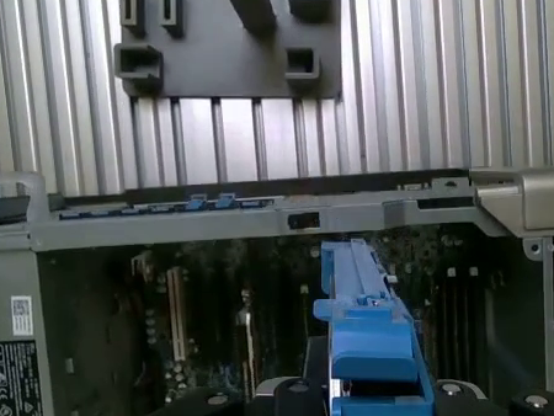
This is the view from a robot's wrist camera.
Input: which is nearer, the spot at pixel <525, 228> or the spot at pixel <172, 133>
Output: the spot at pixel <525, 228>
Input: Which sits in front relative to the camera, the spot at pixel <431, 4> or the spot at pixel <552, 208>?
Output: The spot at pixel <552, 208> is nearer the lens.
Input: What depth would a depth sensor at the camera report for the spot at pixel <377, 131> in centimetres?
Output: It's 45.9 cm away.
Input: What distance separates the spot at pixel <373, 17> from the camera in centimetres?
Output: Around 45.6 cm.
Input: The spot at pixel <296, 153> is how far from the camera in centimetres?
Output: Around 46.8 cm.
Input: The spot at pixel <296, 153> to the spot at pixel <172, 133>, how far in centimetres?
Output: It comes to 11.9 cm.
